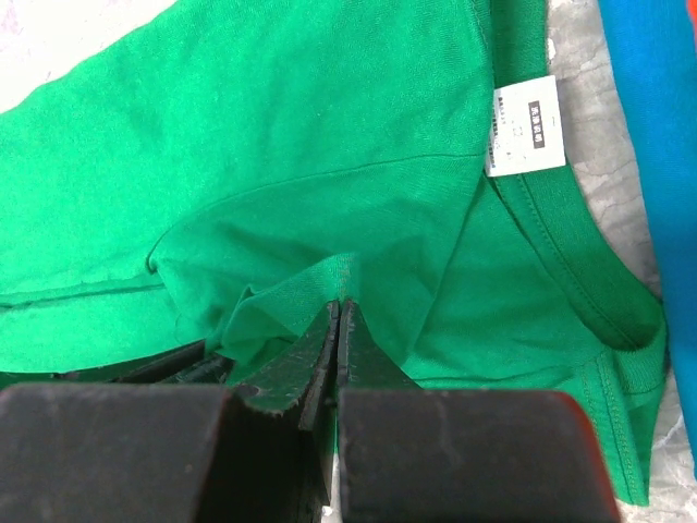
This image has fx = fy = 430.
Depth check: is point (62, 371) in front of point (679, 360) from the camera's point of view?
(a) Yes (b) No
(b)
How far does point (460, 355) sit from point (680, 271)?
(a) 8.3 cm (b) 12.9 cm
(a)
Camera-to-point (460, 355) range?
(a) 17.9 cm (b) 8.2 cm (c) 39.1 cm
(a)
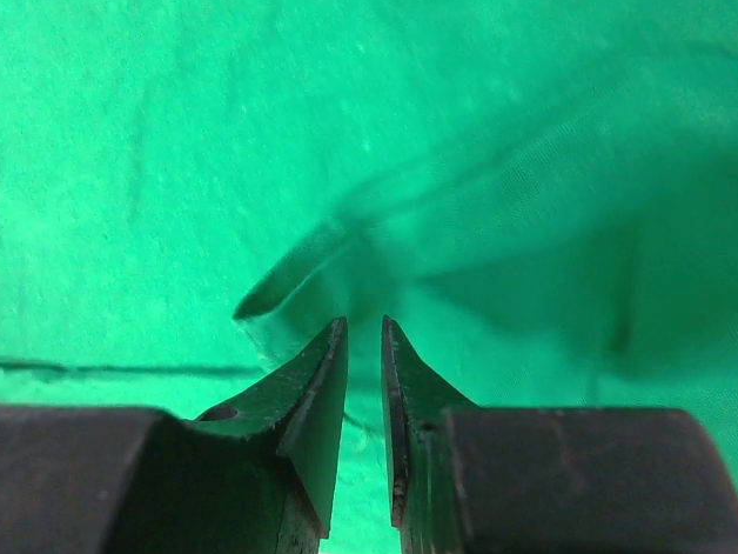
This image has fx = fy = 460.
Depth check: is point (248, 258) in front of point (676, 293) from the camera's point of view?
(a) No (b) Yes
(a)
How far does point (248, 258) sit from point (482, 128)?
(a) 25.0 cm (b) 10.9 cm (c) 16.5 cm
(b)
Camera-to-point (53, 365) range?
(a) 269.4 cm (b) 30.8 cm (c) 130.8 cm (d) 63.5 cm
(b)
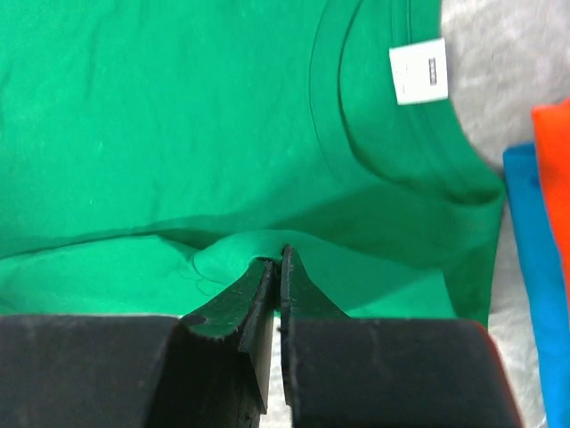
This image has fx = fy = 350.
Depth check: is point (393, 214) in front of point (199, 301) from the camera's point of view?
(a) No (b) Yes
(b)
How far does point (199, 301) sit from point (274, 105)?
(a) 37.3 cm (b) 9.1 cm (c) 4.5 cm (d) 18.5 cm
(d)
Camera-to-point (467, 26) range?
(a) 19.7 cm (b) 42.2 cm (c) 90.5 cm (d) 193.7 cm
(a)
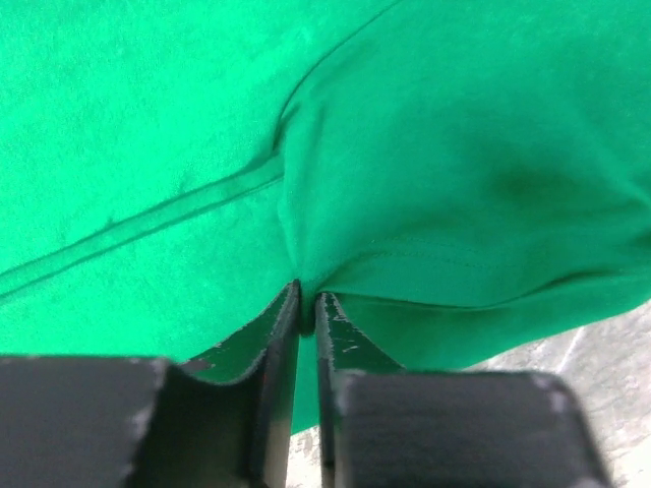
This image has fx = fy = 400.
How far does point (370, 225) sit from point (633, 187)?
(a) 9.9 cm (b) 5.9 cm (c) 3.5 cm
(a)
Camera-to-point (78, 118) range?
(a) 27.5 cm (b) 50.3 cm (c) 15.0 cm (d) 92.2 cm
(c)
